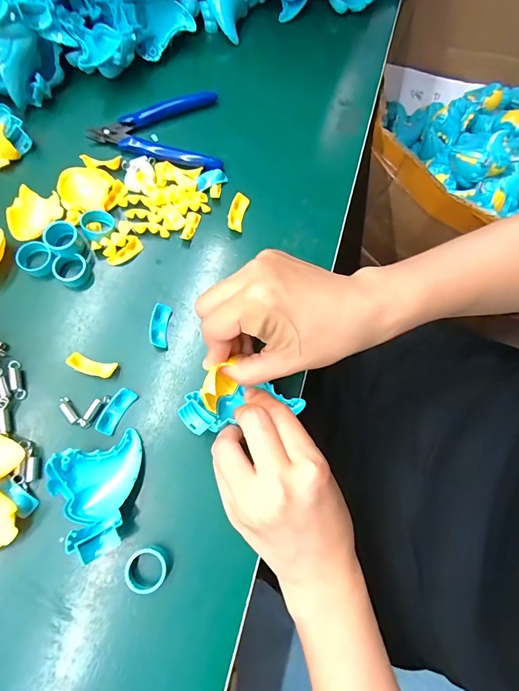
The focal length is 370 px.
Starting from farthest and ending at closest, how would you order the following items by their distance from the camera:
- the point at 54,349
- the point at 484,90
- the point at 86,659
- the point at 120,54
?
the point at 484,90 → the point at 120,54 → the point at 54,349 → the point at 86,659

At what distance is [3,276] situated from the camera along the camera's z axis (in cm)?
29.5

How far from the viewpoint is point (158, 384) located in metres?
0.280

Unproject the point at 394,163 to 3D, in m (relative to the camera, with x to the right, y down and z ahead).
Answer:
(0.147, -0.198, 0.407)

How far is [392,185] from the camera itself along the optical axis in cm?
43.3

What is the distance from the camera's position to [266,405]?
238 millimetres

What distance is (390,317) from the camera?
0.227m

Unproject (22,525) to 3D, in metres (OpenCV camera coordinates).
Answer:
(-0.157, 0.120, 0.248)

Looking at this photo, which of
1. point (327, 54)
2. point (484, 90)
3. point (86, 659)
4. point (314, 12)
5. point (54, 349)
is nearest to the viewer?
point (86, 659)

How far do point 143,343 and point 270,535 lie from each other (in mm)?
164

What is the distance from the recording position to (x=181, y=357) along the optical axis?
0.942 feet

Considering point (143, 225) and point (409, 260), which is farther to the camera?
point (143, 225)

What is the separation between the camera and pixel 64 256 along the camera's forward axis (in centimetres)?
29.2

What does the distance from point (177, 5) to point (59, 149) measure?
174 mm

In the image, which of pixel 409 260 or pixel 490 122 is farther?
pixel 490 122

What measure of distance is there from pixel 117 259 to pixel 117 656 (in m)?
0.273

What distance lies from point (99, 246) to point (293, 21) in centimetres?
32.6

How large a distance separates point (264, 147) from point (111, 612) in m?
0.532

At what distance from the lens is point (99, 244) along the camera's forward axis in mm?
300

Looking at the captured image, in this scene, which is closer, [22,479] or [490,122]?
[22,479]

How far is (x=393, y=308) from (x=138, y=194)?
23.4 centimetres

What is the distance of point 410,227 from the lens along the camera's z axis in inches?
18.05

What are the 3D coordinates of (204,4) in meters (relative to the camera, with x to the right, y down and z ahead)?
(-0.054, -0.336, 0.367)
